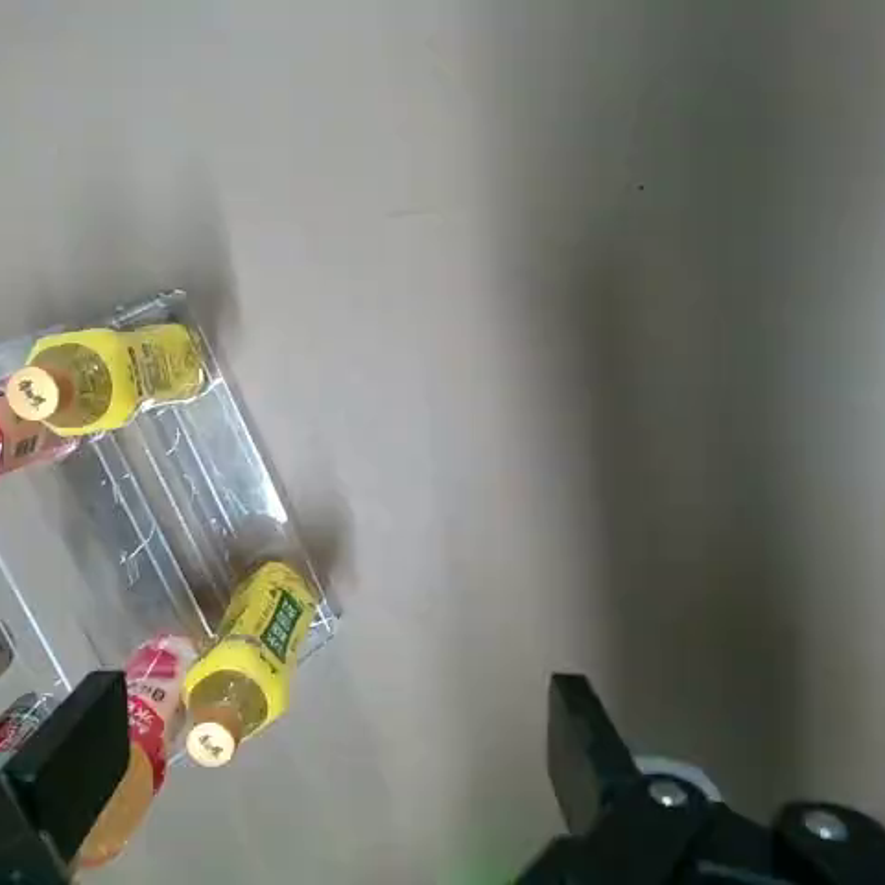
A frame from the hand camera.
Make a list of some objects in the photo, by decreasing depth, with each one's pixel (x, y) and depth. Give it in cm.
yellow label bottle: [240, 686], 44.5 cm
yellow label bottle: [85, 382], 39.8 cm

